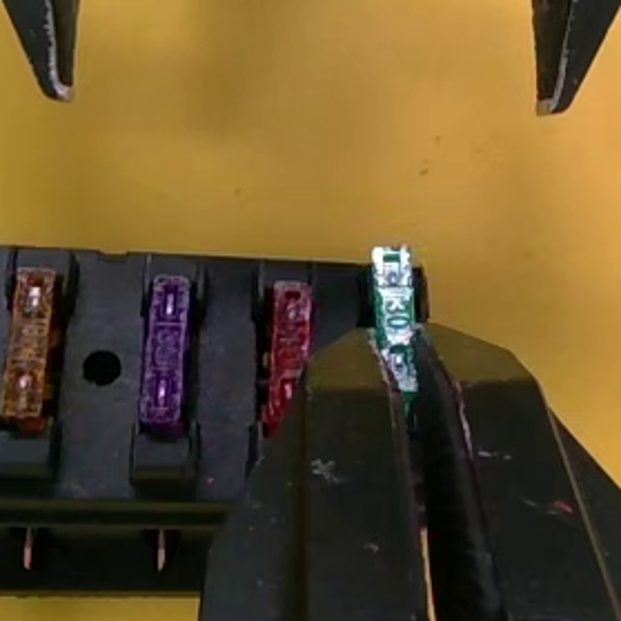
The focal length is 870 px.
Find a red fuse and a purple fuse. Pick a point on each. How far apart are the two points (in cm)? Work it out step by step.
Red fuse: pixel (25, 395), depth ≈ 10.9 cm
Purple fuse: pixel (165, 359), depth ≈ 11.5 cm
Offset in the image plane ≈ 1.7 cm
Depth offset = 11.5 - 10.9 = 0.6 cm
Straight-line distance = √(offset in the image plane² + depth offset²) = √(1.7² + 0.6²) = 1.8 cm
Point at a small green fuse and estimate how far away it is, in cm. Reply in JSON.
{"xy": [392, 272], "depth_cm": 12.0}
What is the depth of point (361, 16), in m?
0.17
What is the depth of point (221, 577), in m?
0.06
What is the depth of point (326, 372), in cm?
8.4
